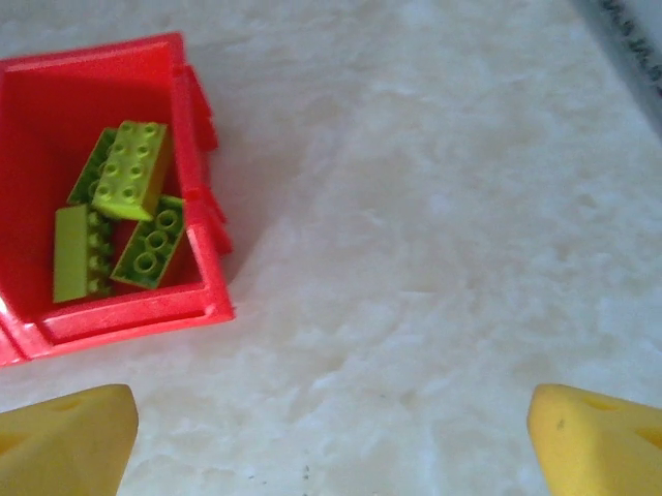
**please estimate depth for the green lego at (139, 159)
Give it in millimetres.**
261 mm

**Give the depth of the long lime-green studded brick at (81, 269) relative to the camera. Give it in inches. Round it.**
10 in

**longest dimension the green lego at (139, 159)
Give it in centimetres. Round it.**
7 cm

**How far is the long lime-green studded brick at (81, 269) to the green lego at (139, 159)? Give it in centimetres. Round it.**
8 cm

